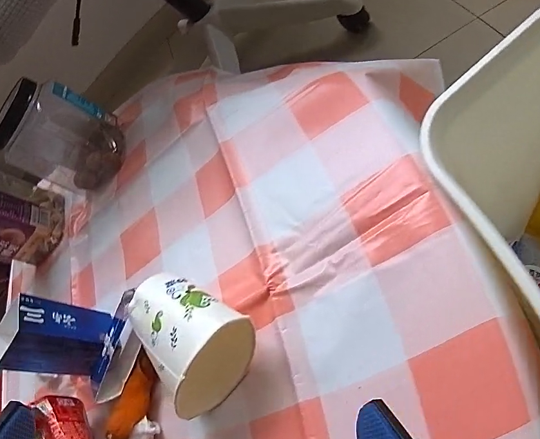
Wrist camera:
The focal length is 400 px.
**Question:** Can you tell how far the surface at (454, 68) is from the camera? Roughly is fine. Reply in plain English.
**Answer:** From the viewpoint of this photo, the surface at (454, 68) is 55 cm away.

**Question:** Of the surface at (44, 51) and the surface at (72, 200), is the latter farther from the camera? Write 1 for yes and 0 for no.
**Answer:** 0

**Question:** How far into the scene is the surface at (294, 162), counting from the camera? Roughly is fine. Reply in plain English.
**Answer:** The surface at (294, 162) has a depth from the camera of 30 cm.

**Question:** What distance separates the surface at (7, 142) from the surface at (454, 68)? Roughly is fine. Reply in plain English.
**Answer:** The surface at (7, 142) and the surface at (454, 68) are 62 cm apart.

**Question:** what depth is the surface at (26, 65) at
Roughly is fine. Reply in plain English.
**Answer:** The camera is separated from the surface at (26, 65) by 106 cm.

